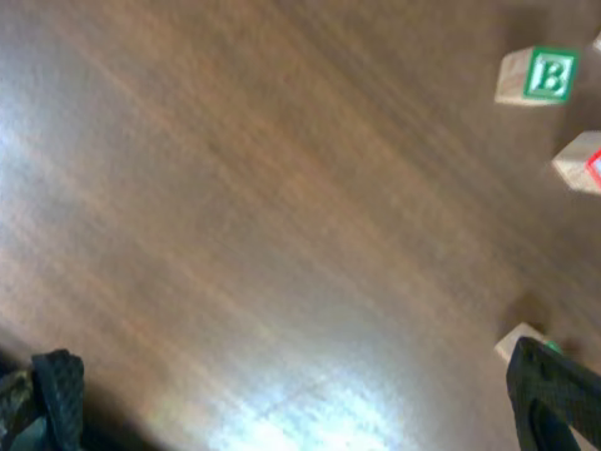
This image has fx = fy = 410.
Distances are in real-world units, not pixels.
Q1. Say how far the point at <209, 239> is from the point at <246, 133>.
A1. about 3.1 inches

Q2. Of the point at <246, 133> and the point at <555, 322>, which lies nearer to the camera?
A2. the point at <246, 133>

Q3. Tell me the distance from the viewpoint to the point at <1, 152>.
A3. about 10.4 inches

